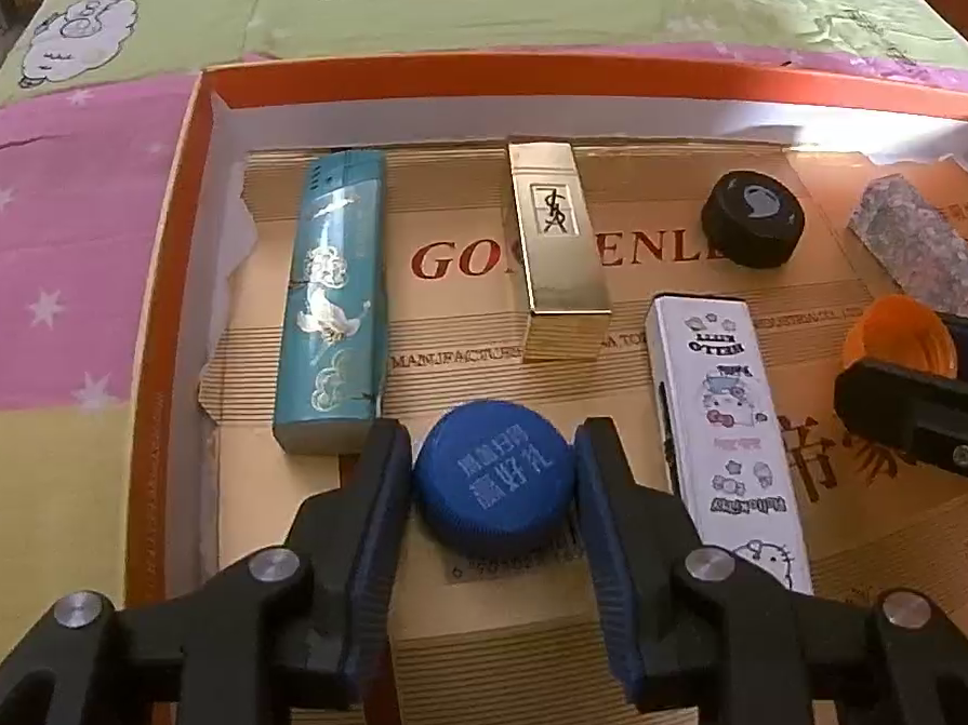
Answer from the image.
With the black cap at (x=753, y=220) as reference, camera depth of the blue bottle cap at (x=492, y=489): closer.
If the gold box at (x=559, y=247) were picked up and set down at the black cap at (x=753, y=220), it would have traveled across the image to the right.
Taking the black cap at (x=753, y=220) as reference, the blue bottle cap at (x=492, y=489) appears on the left side in the photo.
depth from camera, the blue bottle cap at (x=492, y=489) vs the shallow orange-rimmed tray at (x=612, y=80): closer
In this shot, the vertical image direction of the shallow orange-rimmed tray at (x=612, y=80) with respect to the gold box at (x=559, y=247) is up.
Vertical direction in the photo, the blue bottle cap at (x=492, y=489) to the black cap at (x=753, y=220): up.
